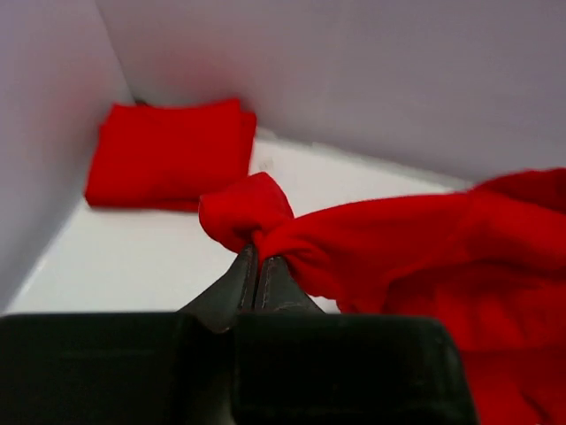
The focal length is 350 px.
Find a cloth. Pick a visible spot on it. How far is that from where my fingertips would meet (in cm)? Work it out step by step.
Where the fingertips would meet: pixel (263, 255), depth ≈ 14.9 cm
Cloth: pixel (160, 157), depth ≈ 54.5 cm
Forward = object depth - fingertip depth = 54.5 - 14.9 = 39.6 cm
Right of the fingertips ≈ -17.7 cm
Down from the fingertips ≈ -10.9 cm
Distance = √(forward² + right² + down²) = √(39.6² + (-17.7)² + (-10.9)²) = 44.7 cm
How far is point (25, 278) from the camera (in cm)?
49.8
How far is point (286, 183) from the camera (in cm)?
61.2
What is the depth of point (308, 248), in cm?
13.9
